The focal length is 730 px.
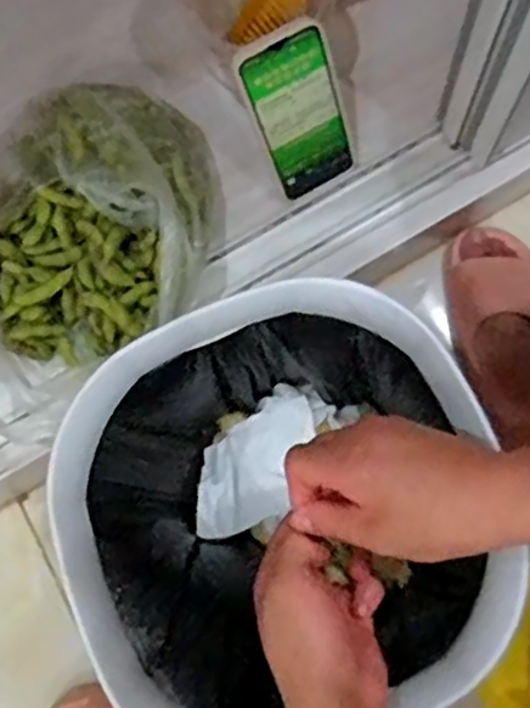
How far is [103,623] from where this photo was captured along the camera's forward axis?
18.39 inches

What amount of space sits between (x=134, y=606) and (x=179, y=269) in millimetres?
238

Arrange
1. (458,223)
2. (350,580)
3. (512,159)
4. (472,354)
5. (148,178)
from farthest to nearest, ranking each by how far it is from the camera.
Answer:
(458,223) → (472,354) → (512,159) → (148,178) → (350,580)

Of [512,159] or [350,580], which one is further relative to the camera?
[512,159]

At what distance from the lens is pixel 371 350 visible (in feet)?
1.69

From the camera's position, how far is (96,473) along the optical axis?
1.647 ft

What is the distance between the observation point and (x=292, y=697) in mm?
384

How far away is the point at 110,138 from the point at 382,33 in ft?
0.98

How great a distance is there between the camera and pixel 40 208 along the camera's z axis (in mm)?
642

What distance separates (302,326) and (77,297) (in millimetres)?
228

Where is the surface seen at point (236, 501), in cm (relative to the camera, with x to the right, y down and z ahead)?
(-2.3, 11.9, 61.5)

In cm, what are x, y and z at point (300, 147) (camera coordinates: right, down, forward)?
(3.1, -17.8, 62.1)

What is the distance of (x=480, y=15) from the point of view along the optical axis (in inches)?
20.03

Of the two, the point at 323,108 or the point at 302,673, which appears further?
the point at 323,108

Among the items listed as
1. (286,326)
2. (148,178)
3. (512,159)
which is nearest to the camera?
(286,326)

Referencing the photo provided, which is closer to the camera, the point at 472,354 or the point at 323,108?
the point at 323,108

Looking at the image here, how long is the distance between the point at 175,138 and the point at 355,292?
10.39 inches

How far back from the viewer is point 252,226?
26.60 inches

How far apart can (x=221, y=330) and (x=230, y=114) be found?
281 millimetres

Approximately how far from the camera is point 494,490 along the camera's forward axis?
36.2 centimetres

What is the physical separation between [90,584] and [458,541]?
233 mm

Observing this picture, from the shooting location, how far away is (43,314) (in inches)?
24.67

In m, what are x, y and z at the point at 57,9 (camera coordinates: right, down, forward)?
(-0.211, -0.351, 0.729)
